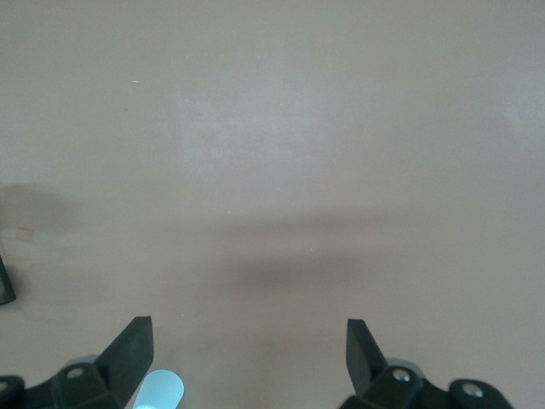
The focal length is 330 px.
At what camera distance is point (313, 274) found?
57.4 cm

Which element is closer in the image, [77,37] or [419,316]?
[77,37]

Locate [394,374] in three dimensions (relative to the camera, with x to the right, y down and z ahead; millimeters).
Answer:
(38, 54, 104)

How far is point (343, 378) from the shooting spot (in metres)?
0.598

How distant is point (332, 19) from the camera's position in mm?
524

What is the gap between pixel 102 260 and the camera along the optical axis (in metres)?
0.567

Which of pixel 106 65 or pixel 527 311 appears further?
pixel 527 311

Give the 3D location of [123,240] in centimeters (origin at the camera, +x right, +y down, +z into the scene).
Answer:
(-26.0, 6.0, 56.3)

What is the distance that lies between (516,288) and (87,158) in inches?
30.67

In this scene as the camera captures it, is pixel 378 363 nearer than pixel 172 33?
Yes

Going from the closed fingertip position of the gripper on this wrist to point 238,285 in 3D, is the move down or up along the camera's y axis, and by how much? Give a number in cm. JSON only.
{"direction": "down", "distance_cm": 8.0}

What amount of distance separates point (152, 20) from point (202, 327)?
519 mm

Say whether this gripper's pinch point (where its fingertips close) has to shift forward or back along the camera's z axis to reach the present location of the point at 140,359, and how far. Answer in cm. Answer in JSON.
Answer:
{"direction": "back", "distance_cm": 2.8}

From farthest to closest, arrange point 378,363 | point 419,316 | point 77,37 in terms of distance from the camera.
point 419,316 > point 77,37 > point 378,363

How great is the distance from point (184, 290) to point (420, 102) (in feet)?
1.679

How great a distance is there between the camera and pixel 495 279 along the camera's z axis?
0.580m

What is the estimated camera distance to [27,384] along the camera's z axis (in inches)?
23.25

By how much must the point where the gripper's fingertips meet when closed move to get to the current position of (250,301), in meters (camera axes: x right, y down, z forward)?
(-0.031, 0.108, 0.415)

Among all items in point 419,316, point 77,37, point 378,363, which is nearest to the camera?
point 378,363

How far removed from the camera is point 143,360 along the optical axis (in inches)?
5.52

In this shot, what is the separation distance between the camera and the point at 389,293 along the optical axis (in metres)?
0.580

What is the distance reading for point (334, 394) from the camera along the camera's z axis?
60.1 centimetres

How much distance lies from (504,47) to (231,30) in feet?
1.460

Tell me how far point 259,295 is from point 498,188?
17.79 inches

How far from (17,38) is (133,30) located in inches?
7.24

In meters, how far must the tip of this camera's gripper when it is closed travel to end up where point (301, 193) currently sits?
0.405

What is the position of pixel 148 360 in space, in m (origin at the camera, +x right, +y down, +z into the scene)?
(-0.057, 0.070, 0.148)
